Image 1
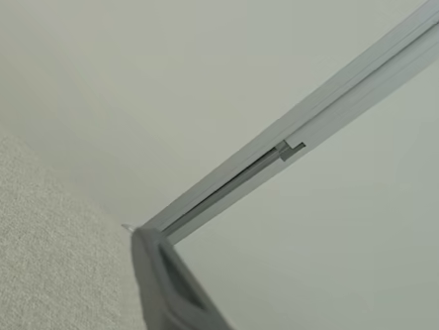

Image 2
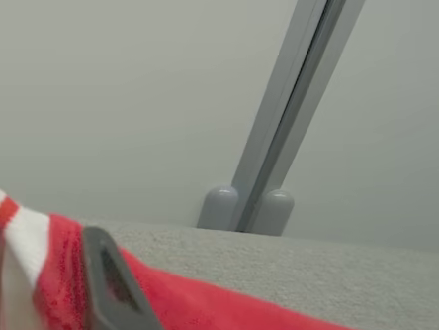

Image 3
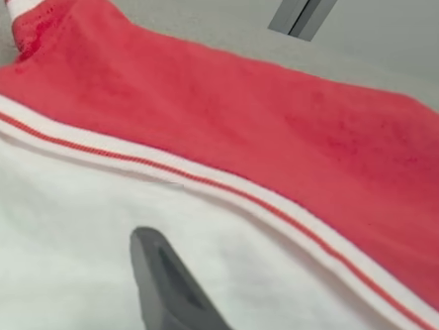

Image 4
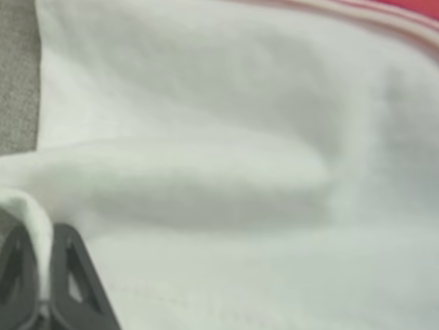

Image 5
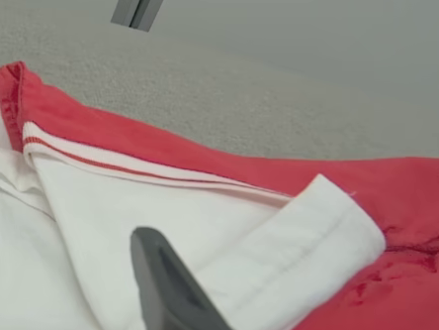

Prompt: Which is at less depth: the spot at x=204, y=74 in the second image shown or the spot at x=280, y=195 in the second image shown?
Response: the spot at x=204, y=74 in the second image shown

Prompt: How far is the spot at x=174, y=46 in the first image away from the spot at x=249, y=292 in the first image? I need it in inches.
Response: 17.1 in

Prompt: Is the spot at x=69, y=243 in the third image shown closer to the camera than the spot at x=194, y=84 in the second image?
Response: yes

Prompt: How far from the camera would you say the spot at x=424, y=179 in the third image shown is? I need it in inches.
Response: 8.2 in

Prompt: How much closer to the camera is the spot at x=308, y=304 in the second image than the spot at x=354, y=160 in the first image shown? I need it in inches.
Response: 20.2 in

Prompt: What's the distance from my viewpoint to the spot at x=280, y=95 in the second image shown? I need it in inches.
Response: 23.5 in

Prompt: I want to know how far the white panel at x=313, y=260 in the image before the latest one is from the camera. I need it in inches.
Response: 4.5 in

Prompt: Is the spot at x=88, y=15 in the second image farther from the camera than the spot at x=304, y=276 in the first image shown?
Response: no

